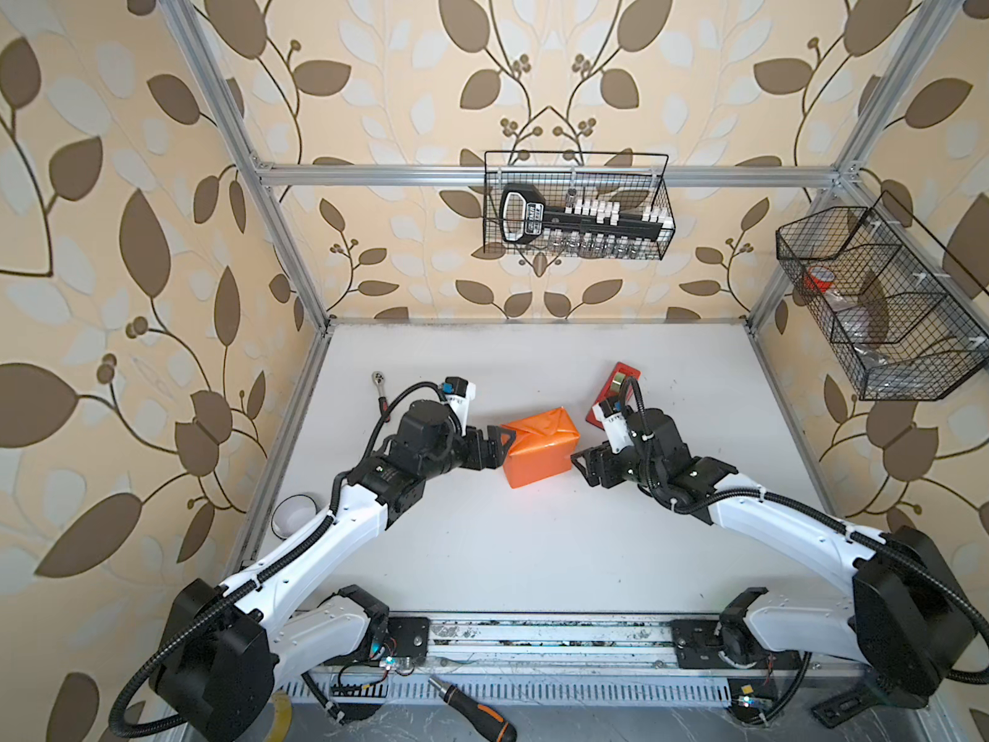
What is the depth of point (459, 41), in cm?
77.2
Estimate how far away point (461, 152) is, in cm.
90.9
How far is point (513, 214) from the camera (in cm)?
87.9
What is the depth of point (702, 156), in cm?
91.5
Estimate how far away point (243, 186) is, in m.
0.931
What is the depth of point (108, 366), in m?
0.624
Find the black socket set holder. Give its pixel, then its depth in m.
(523, 214), 0.852 m
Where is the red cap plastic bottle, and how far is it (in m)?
(857, 318), 0.803 m
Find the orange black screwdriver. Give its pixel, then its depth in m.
(483, 719), 0.672 m
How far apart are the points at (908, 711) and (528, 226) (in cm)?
100.6
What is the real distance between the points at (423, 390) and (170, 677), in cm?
44.8
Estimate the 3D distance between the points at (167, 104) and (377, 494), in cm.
70.6
